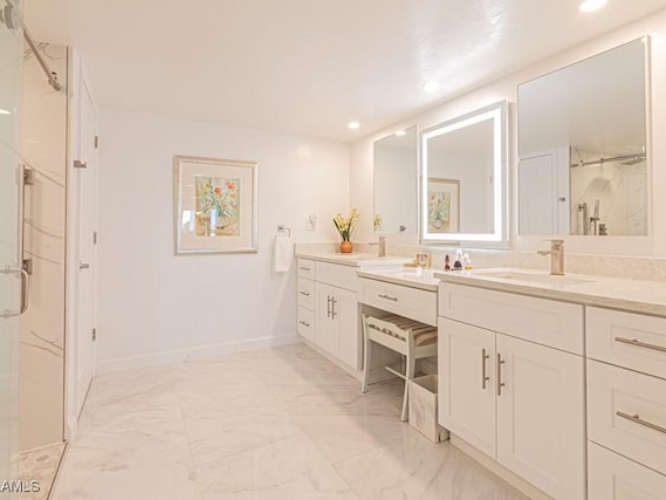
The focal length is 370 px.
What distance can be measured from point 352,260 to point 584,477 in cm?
184

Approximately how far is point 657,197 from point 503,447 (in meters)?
1.31

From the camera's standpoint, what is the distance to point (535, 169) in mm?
2125

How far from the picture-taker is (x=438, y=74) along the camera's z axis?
2.28 m

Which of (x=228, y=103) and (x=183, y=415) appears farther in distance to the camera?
(x=228, y=103)

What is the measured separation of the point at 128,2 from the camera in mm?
1607

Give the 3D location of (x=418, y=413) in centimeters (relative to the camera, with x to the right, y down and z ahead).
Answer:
(48, 92, 206)

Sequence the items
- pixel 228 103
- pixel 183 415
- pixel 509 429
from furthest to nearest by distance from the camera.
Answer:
pixel 228 103
pixel 183 415
pixel 509 429

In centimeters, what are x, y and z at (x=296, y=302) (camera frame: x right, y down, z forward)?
(-37, 53, 369)

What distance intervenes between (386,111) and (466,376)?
83.7 inches

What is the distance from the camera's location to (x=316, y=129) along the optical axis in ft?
11.4

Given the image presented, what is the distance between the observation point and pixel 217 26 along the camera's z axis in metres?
1.78

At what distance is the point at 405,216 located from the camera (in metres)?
3.15

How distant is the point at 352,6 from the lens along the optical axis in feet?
5.37

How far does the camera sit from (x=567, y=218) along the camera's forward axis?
1988 millimetres

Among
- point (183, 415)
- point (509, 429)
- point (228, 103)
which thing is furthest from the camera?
point (228, 103)

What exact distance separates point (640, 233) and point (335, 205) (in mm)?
2621

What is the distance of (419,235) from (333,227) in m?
1.13

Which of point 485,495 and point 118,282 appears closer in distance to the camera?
point 485,495

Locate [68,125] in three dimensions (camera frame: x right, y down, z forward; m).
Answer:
(-1.39, -0.65, 1.93)

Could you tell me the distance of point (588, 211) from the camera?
191cm

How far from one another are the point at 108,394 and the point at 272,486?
1591 mm
